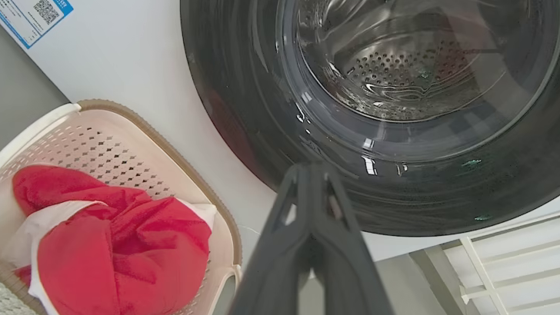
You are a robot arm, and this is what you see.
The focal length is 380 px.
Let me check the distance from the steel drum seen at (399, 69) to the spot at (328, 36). Approximately 90 millimetres.
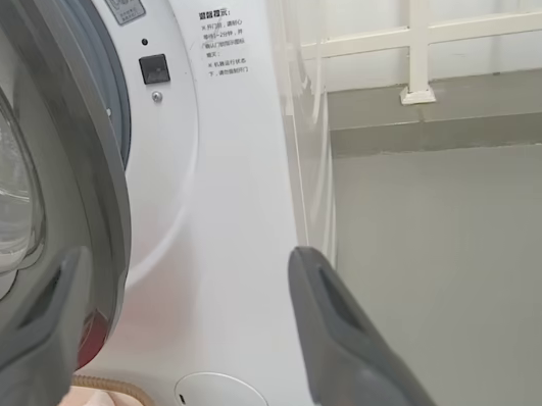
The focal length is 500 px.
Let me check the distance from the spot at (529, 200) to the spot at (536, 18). Approximately 387 millimetres.
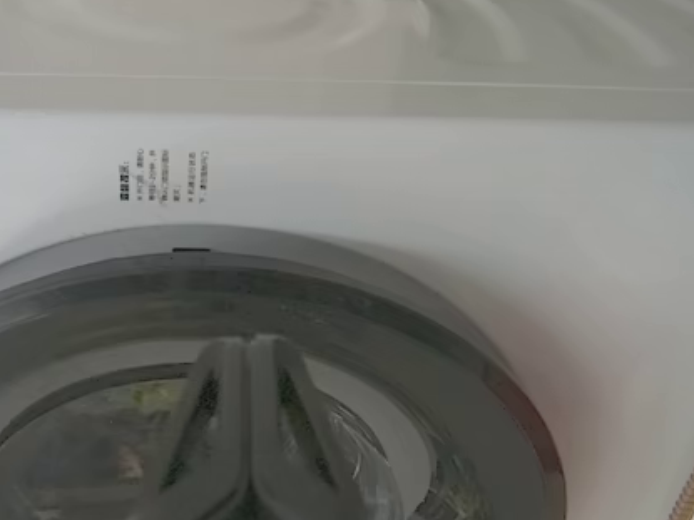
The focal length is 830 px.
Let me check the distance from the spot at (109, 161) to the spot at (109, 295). Approximately 65 millimetres.
